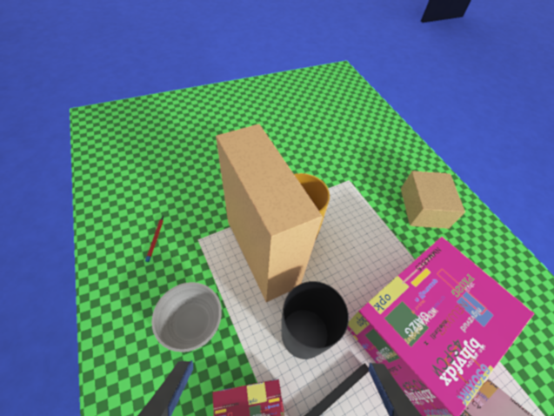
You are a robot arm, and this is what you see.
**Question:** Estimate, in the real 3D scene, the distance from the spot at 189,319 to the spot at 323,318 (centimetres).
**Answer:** 19.5 cm

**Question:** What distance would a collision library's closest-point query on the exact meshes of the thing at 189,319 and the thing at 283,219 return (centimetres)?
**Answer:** 6.3 cm

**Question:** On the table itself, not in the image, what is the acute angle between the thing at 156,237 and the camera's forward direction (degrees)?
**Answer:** 0 deg

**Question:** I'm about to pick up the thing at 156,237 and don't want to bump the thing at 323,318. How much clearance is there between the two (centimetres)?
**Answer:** 23.4 cm

